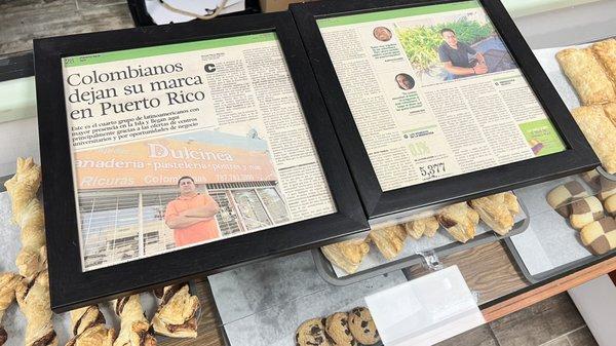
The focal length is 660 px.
### To pick up the cookie at (565, 196), how wide is it across?
Best guess: 5.7 centimeters.

### the chocolate filled pastry at (176, 312) broader than 4 centimeters
Return a boolean.
true

### I need to know which of the pastry at (586, 76) and the chocolate filled pastry at (176, 312) is farther from the camera.
The pastry is farther.

